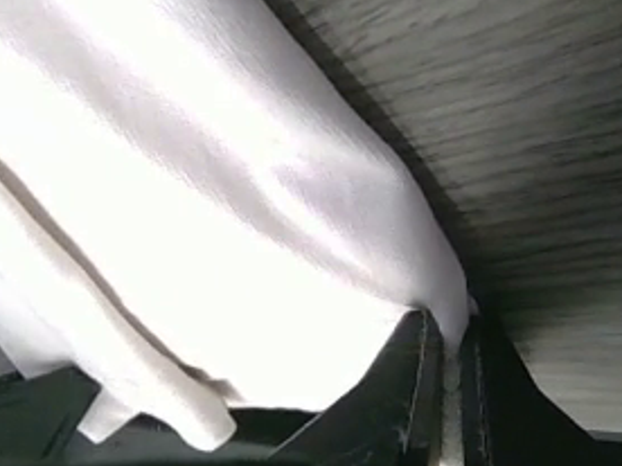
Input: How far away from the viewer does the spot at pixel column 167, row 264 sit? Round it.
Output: Roughly 19 centimeters.
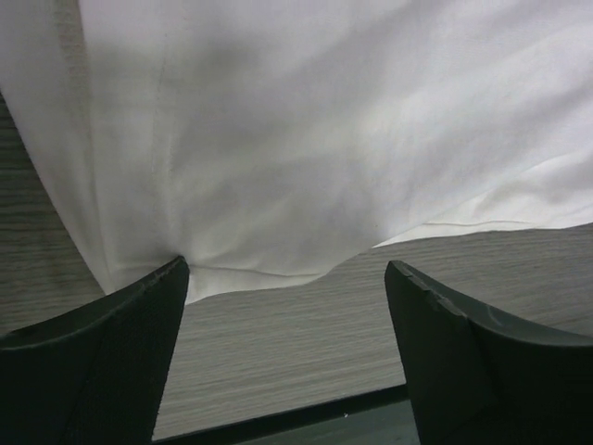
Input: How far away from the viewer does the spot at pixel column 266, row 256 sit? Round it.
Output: Roughly 17 centimeters.
